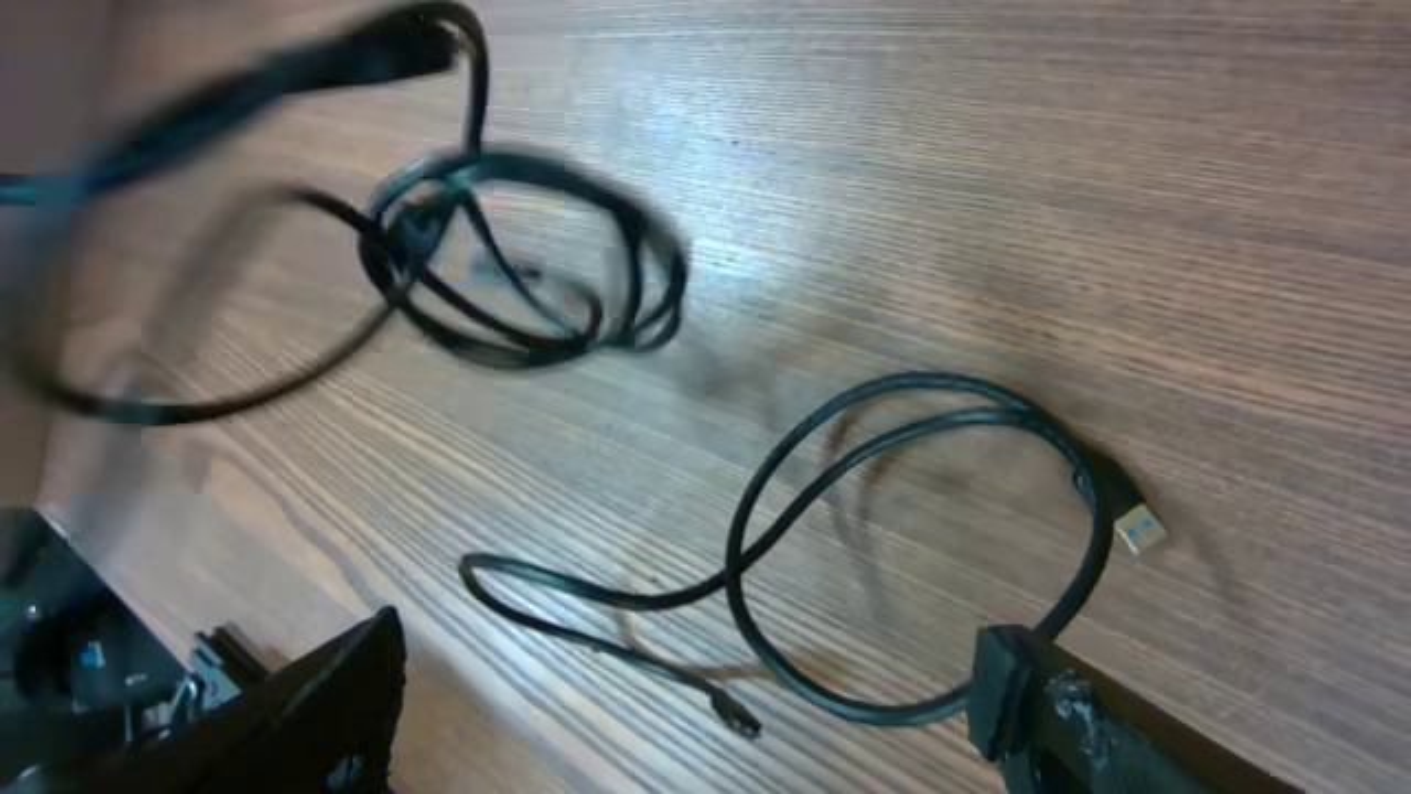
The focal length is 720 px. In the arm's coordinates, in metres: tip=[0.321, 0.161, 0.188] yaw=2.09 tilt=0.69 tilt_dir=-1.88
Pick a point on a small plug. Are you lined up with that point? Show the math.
Small plug: at (733, 713)
Where the gripper would land, going straight down: (960, 516)
Gap right in the image ~ -0.098 m
Gap up in the image ~ -0.093 m
Image right, in the arm's axes = (cos(yaw), sin(yaw)) = (cos(2.09), sin(2.09)) = (-0.496, 0.868)
Image up, in the arm's axes = (-sin(yaw), cos(yaw)) = (-0.868, -0.496)
Move = gap right * image right + gap up * image up = -0.098 * (-0.496, 0.868) + (-0.093) * (-0.868, -0.496) = (0.129, -0.039) m
New position = tip + move = (0.321, 0.161) + (0.129, -0.039) = (0.450, 0.122) m
Length of the move = sqrt(0.129**2 + (-0.039)**2) = 0.135 m
Lined up (within 0.02 m)? 0.135 >= 0.02, so no
